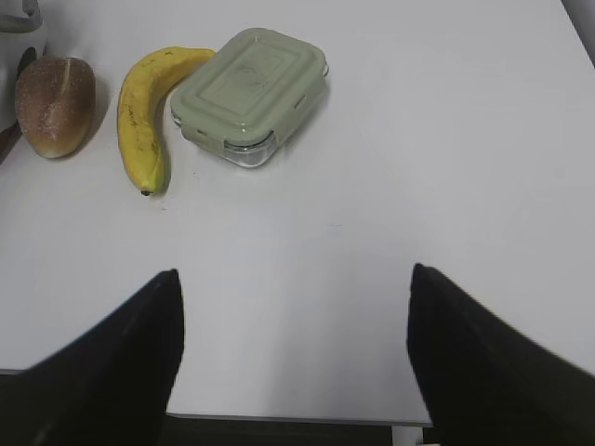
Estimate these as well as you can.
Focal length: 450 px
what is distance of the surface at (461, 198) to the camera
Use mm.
402
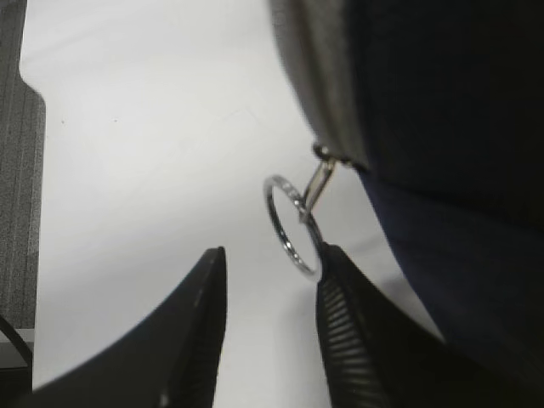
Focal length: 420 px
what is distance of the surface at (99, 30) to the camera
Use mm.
311
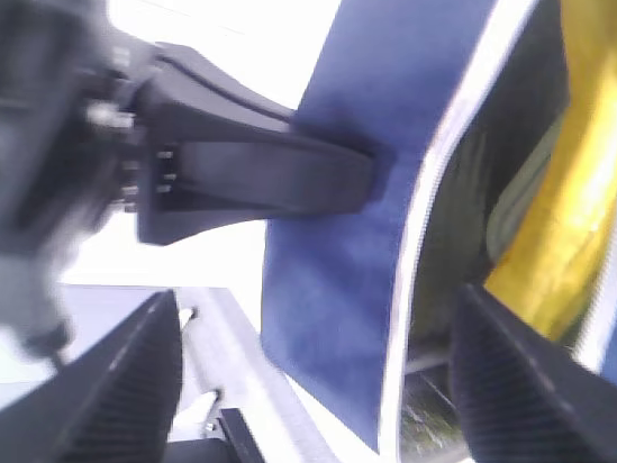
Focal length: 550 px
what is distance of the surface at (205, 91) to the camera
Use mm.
166
